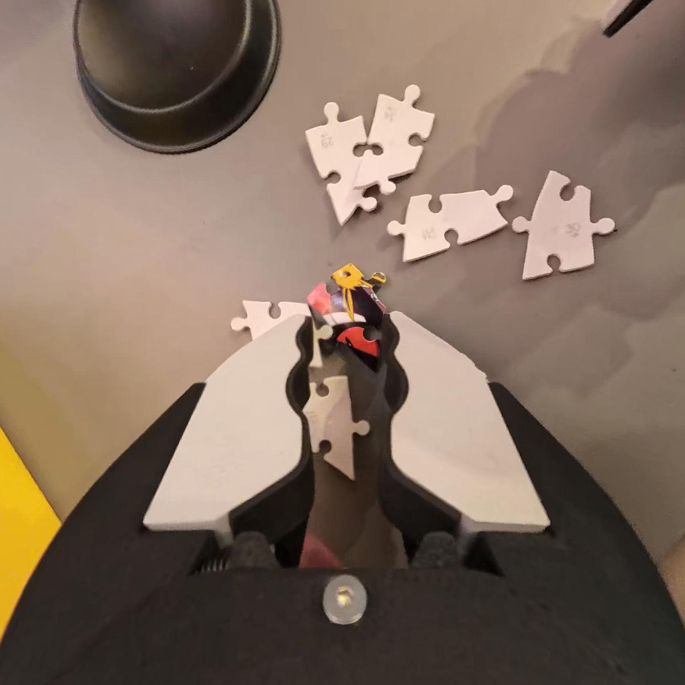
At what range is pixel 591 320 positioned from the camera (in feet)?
0.442

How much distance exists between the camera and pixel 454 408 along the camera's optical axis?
0.277 feet

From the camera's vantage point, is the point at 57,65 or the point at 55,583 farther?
the point at 57,65

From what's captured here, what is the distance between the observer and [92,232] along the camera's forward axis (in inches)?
6.39

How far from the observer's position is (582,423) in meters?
0.135

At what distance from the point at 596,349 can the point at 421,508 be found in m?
0.109

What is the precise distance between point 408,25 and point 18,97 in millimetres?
174

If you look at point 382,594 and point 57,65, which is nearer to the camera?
point 382,594

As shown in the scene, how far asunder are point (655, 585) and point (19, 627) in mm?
91

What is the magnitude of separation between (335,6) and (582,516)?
0.192 meters

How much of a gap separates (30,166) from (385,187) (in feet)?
0.526

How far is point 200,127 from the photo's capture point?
150 mm

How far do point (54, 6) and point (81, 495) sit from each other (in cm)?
21.8

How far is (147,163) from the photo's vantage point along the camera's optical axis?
0.159m

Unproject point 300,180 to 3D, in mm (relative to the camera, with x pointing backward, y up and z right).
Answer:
(-150, 67, -17)

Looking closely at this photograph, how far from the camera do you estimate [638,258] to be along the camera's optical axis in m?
0.133

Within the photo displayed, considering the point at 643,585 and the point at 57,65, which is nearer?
the point at 643,585

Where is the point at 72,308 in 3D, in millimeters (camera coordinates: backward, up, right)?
(-163, 15, -120)

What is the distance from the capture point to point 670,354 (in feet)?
0.430

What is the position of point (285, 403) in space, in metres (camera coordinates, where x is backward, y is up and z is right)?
(-0.086, -0.015, -0.013)

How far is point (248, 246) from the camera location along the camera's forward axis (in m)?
0.153
